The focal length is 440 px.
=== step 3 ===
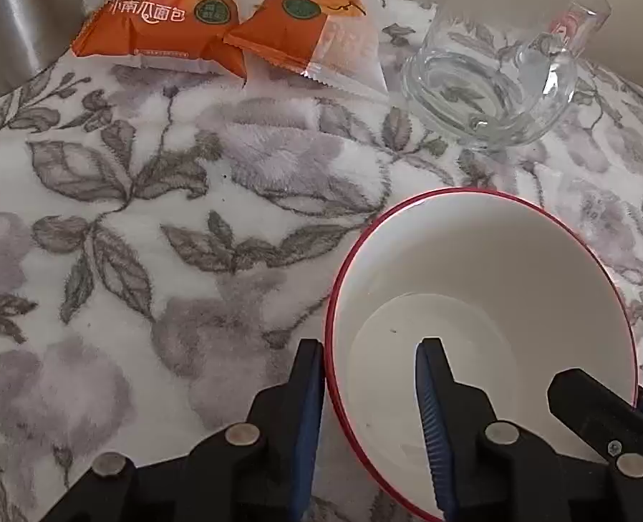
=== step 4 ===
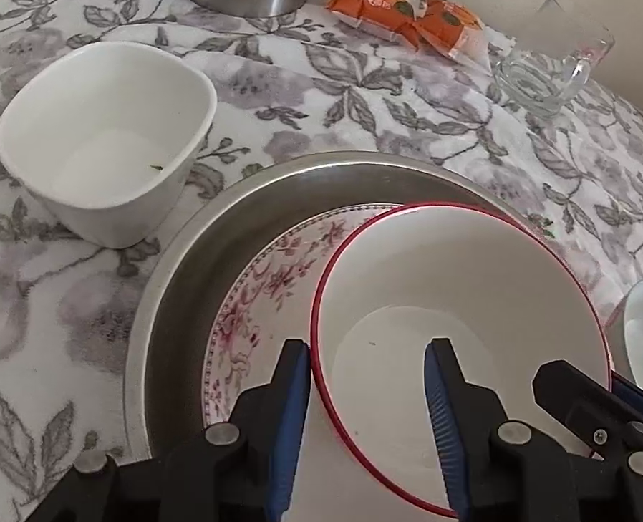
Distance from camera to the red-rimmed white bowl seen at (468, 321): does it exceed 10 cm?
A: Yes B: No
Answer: A
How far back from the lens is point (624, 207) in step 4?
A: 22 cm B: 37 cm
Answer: B
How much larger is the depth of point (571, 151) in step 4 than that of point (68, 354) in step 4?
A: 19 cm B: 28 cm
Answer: A
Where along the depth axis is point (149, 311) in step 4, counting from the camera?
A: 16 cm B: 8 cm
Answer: A
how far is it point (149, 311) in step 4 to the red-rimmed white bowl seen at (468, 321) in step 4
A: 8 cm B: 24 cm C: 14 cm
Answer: C
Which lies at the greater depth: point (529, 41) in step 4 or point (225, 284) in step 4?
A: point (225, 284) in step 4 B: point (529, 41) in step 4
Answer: B
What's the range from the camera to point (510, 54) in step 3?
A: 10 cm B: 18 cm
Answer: B
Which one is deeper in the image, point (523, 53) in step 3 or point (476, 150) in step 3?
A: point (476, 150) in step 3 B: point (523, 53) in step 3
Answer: A
